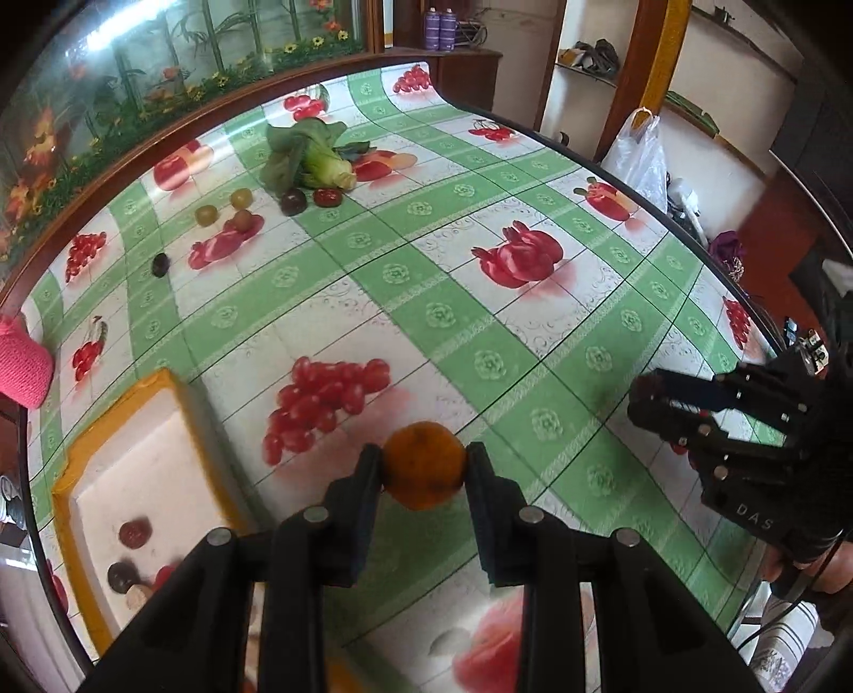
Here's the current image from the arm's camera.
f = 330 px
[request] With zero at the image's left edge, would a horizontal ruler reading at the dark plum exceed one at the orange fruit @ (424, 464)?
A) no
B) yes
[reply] A) no
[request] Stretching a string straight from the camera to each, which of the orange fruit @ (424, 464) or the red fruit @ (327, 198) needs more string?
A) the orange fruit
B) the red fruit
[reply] B) the red fruit
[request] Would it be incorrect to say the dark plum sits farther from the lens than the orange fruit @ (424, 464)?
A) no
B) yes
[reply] A) no
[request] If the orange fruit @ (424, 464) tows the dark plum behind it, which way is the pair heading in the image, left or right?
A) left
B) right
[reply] B) right
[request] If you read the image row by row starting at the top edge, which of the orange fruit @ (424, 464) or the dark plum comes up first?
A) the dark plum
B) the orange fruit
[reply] A) the dark plum
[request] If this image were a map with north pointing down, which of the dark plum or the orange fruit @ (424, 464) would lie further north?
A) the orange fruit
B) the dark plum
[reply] A) the orange fruit
